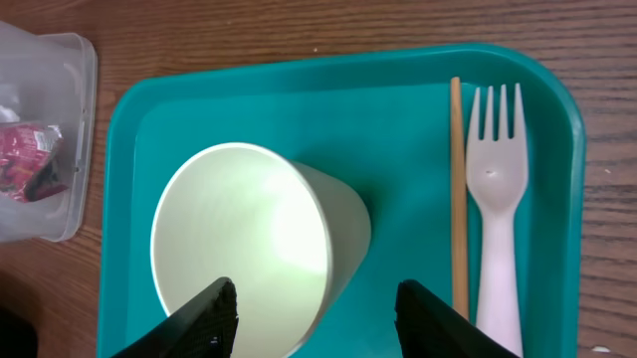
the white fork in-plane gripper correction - 3 in right, 1 in up.
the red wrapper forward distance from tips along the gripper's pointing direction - 7 in.
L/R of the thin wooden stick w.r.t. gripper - Right.
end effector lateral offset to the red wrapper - 9 in left.
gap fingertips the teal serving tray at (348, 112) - 5 in.
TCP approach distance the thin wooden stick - 3 in.
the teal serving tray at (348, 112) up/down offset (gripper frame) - 1 in up.
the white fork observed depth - 6 in.
